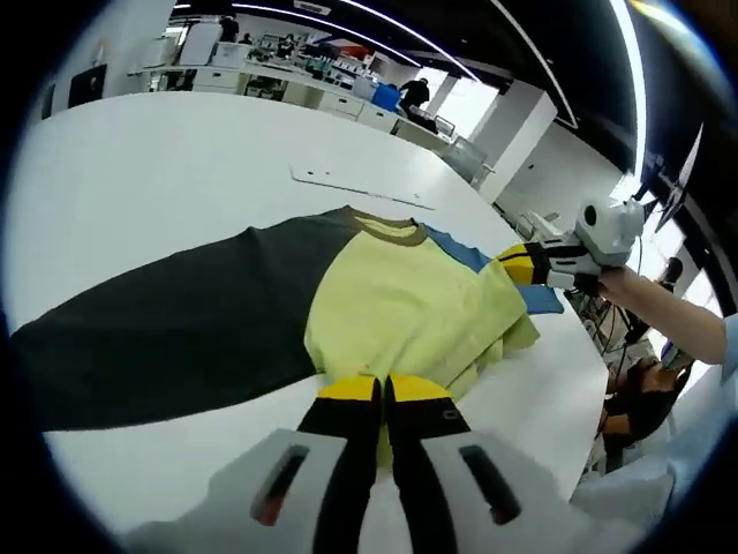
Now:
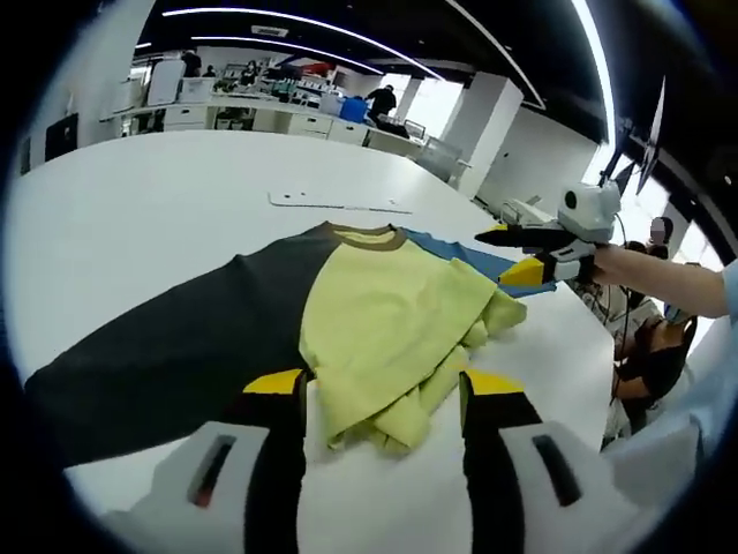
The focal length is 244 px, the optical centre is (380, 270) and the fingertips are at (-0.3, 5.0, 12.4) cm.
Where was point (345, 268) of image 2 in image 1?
[361, 258]
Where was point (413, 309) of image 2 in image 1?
[428, 312]
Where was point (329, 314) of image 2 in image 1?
[339, 305]
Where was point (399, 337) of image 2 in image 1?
[411, 340]
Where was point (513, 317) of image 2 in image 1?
[526, 340]
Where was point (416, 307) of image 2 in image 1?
[432, 311]
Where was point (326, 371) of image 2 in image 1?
[330, 366]
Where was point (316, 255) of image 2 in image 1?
[333, 240]
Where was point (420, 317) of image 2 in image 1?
[435, 323]
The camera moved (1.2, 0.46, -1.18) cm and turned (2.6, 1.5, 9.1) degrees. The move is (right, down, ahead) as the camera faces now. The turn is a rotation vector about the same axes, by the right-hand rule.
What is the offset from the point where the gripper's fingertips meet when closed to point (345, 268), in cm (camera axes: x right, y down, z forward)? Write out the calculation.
Same point in image 1: (361, 258)
Lens distortion: small
Corrected for the turn = (361, 258) rotated by (-2.6, -1.5, -9.1) degrees = (354, 273)
Disparity in x = 354 - 345 = 9 px, too small to triangulate
Depth ≈ 26.7 cm
Right of the camera = (x - centre x) * depth / focal length = (345 - 380) * 26.7 / 244 = -3.8 cm
Down from the camera = (y - centre y) * depth / focal length = (268 - 270) * 26.7 / 244 = -0.2 cm
From the fingertips = (right, down, depth) - fingertips = (-3.8, -0.2, 26.7) - (-0.3, 5.0, 12.4) = (-3.5, -5.2, 14.3) cm
Is that point where the fingertips would close? no
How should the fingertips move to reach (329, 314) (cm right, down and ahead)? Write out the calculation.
Same point in image 1: (339, 305)
Lens distortion: too large to triangulate
Depth ≈ 20.9 cm
Right of the camera ≈ -4.5 cm
Down from the camera ≈ 3.9 cm
From the fingertips = (right, down, depth) - fingertips = (-4.5, 3.9, 20.9) - (-0.3, 5.0, 12.4) = (-4.2, -1.1, 8.5) cm
Is that point where the fingertips would close? no
